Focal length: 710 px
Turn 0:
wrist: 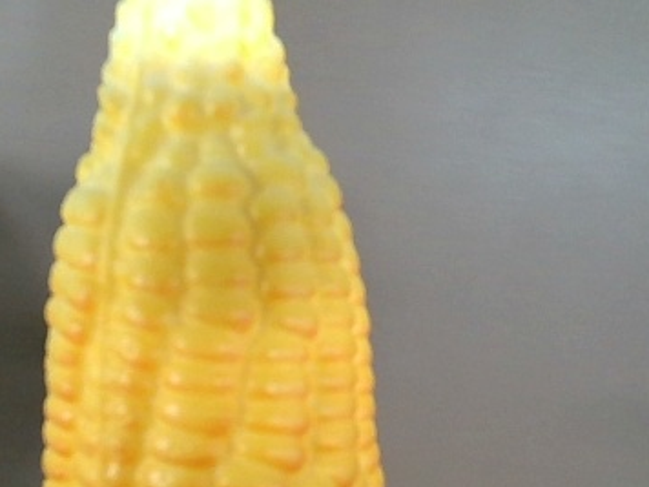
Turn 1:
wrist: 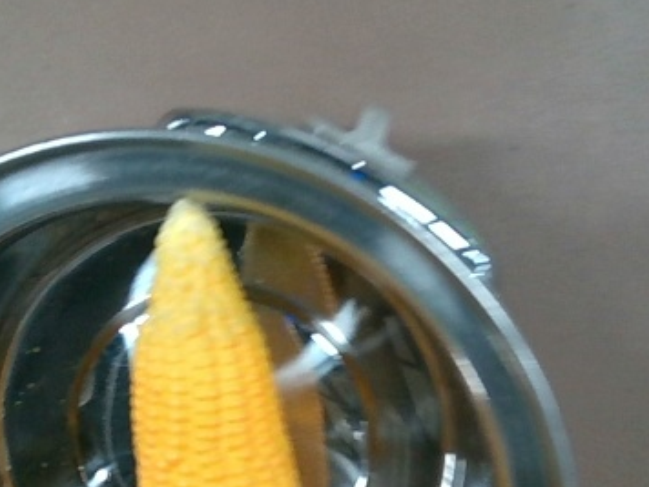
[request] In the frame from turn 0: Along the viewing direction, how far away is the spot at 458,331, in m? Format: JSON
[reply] {"value_m": 0.44}
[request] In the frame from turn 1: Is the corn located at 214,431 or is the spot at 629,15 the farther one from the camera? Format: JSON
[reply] {"value": "spot at 629,15"}
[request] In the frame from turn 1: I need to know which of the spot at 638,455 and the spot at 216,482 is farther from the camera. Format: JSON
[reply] {"value": "spot at 638,455"}
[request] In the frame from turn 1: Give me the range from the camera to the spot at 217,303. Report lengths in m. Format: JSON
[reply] {"value_m": 0.19}
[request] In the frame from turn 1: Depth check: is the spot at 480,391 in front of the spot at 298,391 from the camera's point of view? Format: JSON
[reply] {"value": true}
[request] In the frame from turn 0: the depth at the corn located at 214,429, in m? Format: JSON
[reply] {"value_m": 0.08}
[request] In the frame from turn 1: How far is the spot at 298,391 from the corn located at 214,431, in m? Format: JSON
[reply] {"value_m": 0.06}
